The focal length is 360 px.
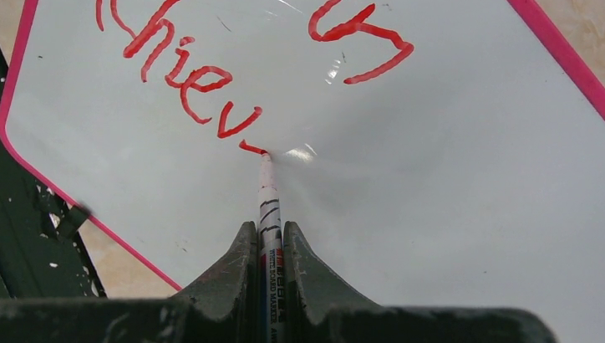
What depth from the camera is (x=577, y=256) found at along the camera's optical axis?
0.17 meters

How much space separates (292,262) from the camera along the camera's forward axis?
0.319 feet

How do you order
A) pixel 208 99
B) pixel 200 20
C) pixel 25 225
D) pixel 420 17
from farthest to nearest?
pixel 25 225
pixel 208 99
pixel 200 20
pixel 420 17

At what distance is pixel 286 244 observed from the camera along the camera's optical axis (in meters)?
0.11

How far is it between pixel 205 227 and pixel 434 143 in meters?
0.15

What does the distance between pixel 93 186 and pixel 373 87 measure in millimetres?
200

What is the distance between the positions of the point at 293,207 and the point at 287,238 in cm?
8.3

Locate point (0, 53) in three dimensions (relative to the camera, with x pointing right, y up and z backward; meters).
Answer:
(-0.250, 0.098, -0.285)

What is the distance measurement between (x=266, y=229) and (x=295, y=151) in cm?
6.3

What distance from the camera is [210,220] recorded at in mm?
227

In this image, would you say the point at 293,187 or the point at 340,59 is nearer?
the point at 340,59

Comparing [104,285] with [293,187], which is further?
[104,285]

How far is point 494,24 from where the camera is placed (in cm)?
13.1

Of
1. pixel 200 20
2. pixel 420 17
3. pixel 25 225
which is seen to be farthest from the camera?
pixel 25 225

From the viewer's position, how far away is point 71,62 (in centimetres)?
19.1

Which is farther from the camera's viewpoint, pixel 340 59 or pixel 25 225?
pixel 25 225

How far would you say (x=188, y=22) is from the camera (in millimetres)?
162

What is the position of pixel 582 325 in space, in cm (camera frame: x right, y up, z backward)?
(14.4, -7.9, -19.0)

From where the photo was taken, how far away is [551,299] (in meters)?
0.19

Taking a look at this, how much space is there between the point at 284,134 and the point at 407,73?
63 mm

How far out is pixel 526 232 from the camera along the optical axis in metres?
0.17

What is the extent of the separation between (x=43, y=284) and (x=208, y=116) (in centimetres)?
23.5

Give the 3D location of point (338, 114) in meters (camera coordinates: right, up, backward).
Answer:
(0.016, 0.026, -0.166)
